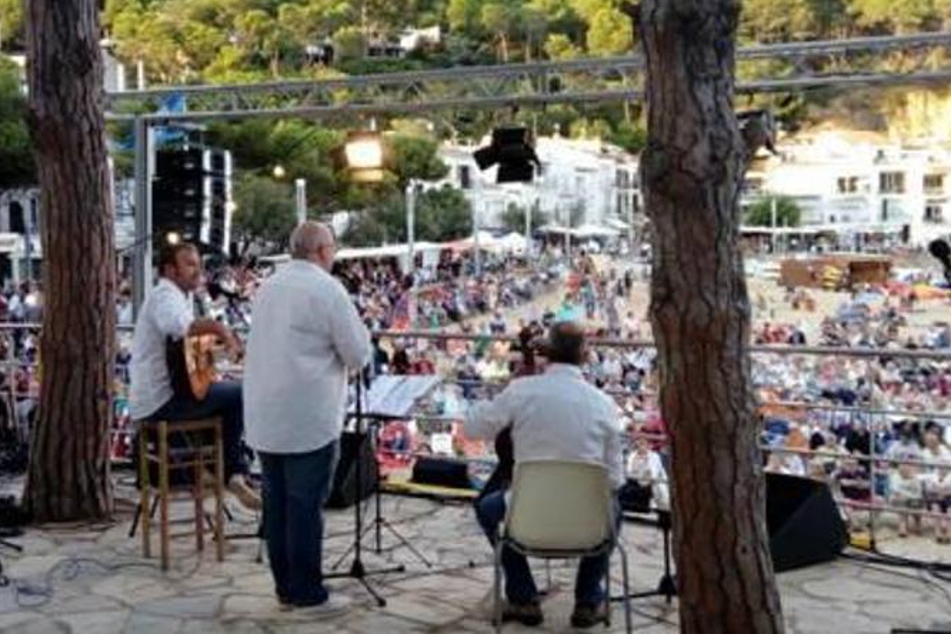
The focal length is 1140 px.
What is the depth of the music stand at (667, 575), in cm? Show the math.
Endpoints: (665, 510), (665, 602)
Physical size ≈ 35.9 cm
Size in the image = 602 - 510 = 92 px
Depth = focal length · physical size / size in the image = 1140 · 35.9 / 92 = 444.8 cm
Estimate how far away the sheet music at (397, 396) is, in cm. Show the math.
Endpoints: (355, 408), (439, 378)
Physical size ≈ 39.7 cm
Size in the image = √((439 - 355)² + (408 - 378)²) = 89 px
Depth = focal length · physical size / size in the image = 1140 · 39.7 / 89 = 508.5 cm
